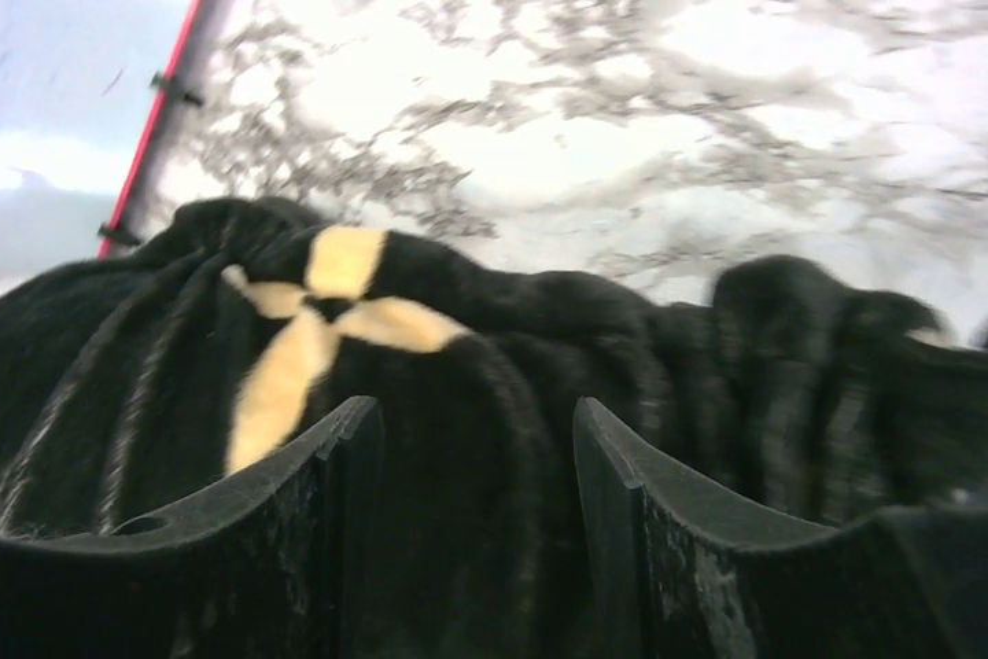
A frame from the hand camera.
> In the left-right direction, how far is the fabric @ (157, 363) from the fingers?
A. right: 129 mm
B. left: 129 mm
B
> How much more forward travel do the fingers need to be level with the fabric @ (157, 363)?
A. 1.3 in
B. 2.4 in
B
